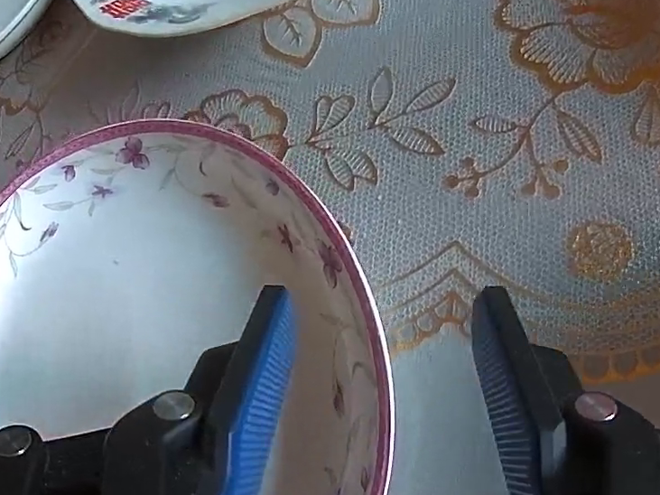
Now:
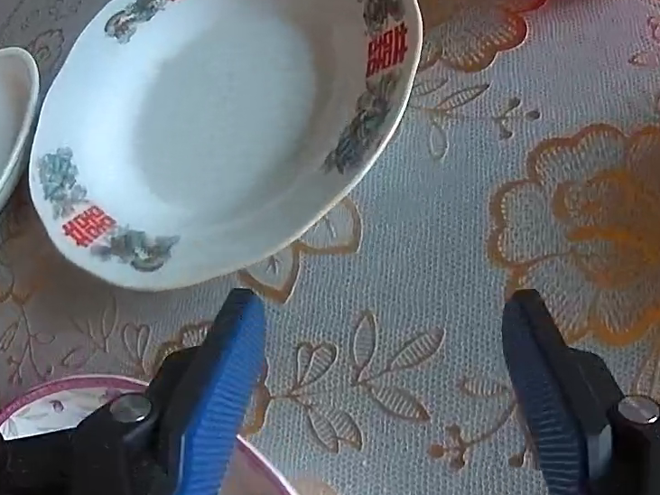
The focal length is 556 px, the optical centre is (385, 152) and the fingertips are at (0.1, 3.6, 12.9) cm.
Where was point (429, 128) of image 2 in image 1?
out of view
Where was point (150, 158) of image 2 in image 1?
out of view
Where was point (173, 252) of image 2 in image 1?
[209, 10]
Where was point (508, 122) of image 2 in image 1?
out of view
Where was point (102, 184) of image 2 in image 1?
out of view
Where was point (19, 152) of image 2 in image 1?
out of view
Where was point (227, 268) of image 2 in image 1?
[262, 8]
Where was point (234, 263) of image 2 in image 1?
[268, 5]
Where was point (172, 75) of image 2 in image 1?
out of view
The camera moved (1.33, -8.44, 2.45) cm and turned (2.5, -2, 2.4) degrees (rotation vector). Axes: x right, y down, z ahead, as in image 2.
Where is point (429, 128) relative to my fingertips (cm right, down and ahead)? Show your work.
Match in image 1: out of view, so can't triangulate
Depth ≈ 23.4 cm
Right of the camera = (x - centre x) · depth / focal length = (429 - 385) · 23.4 / 556 = 1.9 cm
Down from the camera = (y - centre y) · depth / focal length = (128 - 152) · 23.4 / 556 = -1.0 cm
Offset = (right, down, depth) - fingertips = (1.9, -1.0, 23.4) - (0.1, 3.6, 12.9) = (1.8, -4.6, 10.5) cm
Between the fingers? no
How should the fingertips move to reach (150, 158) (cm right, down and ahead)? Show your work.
Match in image 1: out of view, so can't triangulate
Depth ≈ 25.5 cm
Right of the camera ≈ -11.5 cm
Down from the camera ≈ 0.3 cm
Offset = (right, down, depth) - fingertips = (-11.5, 0.3, 25.5) - (0.1, 3.6, 12.9) = (-11.6, -3.3, 12.6) cm
Between the fingers? no
